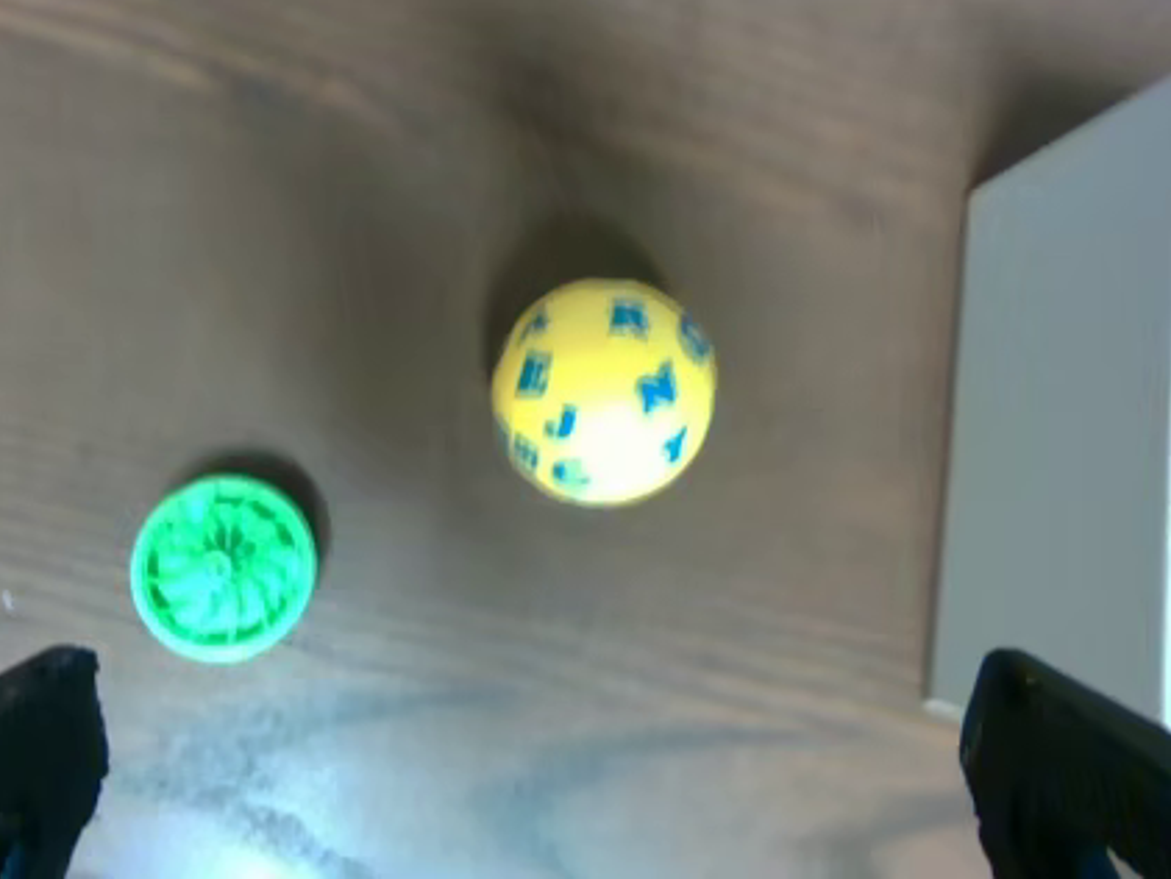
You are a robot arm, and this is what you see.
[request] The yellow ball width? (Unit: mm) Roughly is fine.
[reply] around 62 mm
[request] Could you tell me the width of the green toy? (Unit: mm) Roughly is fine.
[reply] around 53 mm
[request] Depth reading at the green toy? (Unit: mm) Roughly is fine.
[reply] around 260 mm
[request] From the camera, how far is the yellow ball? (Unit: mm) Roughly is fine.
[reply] around 241 mm
